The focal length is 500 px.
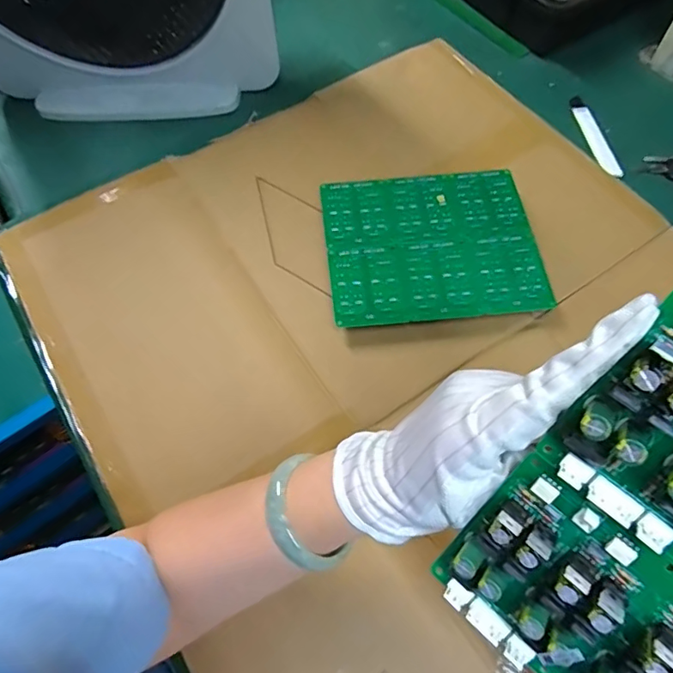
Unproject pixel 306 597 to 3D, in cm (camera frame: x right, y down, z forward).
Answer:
(-2.3, 19.9, 38.5)

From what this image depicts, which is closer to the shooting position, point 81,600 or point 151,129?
point 81,600

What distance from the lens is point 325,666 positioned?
1.197 feet

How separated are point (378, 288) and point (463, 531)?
0.279 metres

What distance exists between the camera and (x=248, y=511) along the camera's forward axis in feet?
1.031

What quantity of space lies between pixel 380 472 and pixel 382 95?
1.684 ft

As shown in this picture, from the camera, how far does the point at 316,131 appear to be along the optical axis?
1.982 feet

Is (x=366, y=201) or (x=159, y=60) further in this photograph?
(x=159, y=60)

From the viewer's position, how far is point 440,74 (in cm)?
63.9

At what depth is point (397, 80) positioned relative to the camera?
633 mm

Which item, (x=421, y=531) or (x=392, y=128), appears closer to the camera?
(x=421, y=531)

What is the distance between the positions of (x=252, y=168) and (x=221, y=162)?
3.7 centimetres

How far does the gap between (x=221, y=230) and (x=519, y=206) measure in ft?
1.036

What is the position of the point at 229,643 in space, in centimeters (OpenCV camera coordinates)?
(-7.9, 22.6, 37.1)

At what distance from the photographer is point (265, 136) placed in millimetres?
602

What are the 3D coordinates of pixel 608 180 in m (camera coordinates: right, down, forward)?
(0.310, -0.178, 0.577)

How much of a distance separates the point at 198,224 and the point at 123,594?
14.52 inches

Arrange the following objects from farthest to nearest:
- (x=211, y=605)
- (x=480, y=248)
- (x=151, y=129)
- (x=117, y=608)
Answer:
(x=151, y=129) > (x=480, y=248) > (x=211, y=605) > (x=117, y=608)

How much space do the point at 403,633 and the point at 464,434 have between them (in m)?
0.231

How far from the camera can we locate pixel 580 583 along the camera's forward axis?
20.2cm

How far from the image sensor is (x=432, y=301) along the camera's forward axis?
476 millimetres

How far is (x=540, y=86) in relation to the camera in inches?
25.96

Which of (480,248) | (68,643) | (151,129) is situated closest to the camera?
(68,643)
